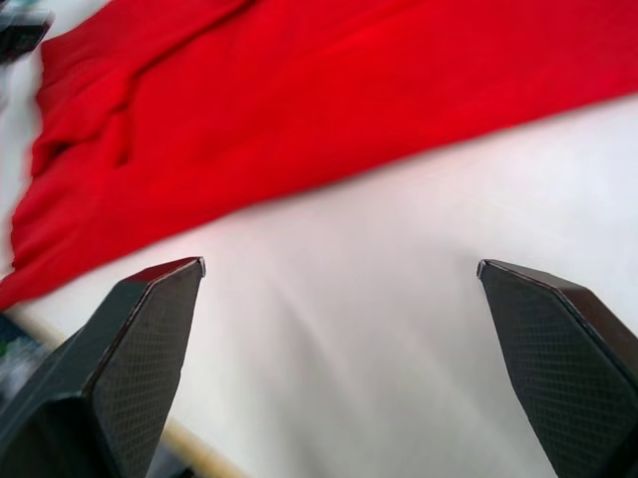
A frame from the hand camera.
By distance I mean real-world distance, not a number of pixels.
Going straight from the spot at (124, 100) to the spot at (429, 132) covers 212 millimeters.
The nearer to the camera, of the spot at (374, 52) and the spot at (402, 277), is the spot at (402, 277).
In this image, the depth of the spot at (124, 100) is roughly 254 millimeters.
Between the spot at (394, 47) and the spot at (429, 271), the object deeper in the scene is the spot at (394, 47).
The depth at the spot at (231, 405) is 157 millimeters.
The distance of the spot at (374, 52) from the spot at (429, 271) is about 89 millimeters.
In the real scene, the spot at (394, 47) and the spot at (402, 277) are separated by 88 millimeters, point to point.
